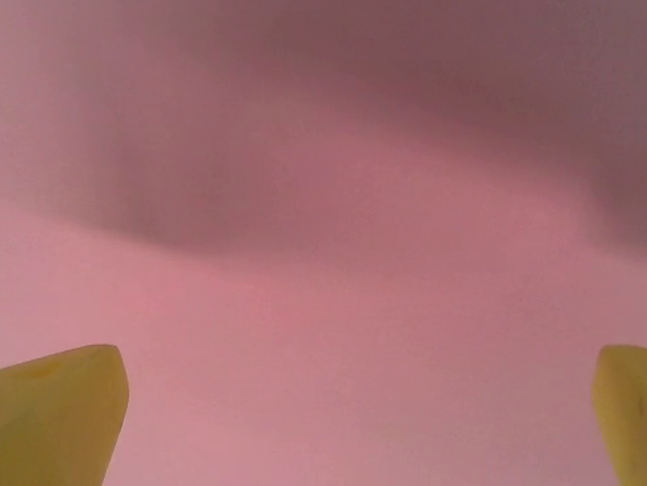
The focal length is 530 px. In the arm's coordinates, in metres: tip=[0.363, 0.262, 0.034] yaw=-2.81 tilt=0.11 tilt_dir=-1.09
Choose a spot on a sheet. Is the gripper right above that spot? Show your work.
Sheet: at (357, 193)
Where the gripper would land: (361, 301)
Gap right in the picture ≈ -0.001 m
Gap up in the picture ≈ 0.026 m
Picture right, in the arm's axes = (cos(yaw), sin(yaw)) = (cos(-2.81), sin(-2.81)) = (-0.946, -0.326)
Picture up, in the arm's axes = (-sin(yaw), cos(yaw)) = (0.326, -0.946)
Move = gap right * picture right + gap up * picture up = -0.001 * (-0.946, -0.326) + 0.026 * (0.326, -0.946) = (0.009, -0.024) m
Target = tip + move = (0.363, 0.262) + (0.009, -0.024) = (0.372, 0.238) m
Distance to move = sqrt(0.009^2 + (-0.024)^2) = 0.026 m
Lined up (within 0.02 m)? 0.026 >= 0.02, so no
